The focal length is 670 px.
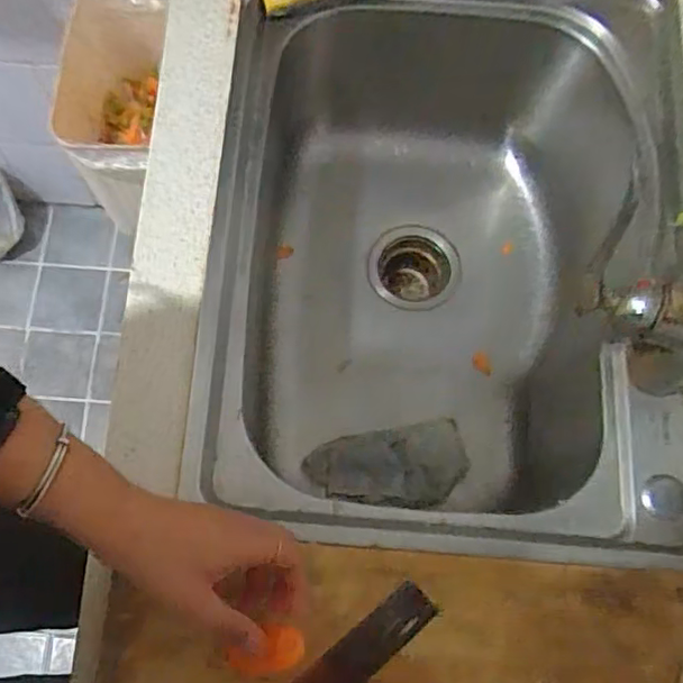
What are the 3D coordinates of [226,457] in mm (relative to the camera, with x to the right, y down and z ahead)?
(-95, 96, 534)

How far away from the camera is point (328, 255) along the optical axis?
82.1cm

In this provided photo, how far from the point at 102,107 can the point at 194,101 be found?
32.4 centimetres

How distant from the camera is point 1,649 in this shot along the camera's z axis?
3.640ft

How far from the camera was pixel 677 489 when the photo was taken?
548 millimetres

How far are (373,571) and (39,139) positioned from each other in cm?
116.0

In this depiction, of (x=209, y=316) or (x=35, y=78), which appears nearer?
(x=209, y=316)

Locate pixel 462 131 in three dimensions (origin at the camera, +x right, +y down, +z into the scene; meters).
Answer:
(0.140, -0.245, 0.848)

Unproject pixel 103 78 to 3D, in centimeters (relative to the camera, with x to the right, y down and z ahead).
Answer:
(-31.6, -34.4, 90.4)

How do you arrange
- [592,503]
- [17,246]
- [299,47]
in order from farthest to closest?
1. [17,246]
2. [299,47]
3. [592,503]

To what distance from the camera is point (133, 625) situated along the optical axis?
0.448 meters

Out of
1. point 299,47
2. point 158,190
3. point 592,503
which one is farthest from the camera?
point 299,47

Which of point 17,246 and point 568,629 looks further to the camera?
point 17,246

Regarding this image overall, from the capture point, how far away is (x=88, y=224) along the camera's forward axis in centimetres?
147.9

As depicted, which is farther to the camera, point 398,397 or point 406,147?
point 406,147

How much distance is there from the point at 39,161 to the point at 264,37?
0.844 metres

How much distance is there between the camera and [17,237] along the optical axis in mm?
1415

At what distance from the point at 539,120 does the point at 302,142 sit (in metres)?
0.270

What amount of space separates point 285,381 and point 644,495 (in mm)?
379

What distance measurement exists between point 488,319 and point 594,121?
23.7cm

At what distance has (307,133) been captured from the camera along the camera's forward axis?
0.821 meters

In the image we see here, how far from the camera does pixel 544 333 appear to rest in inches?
31.80

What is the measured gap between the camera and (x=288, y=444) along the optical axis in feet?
2.351
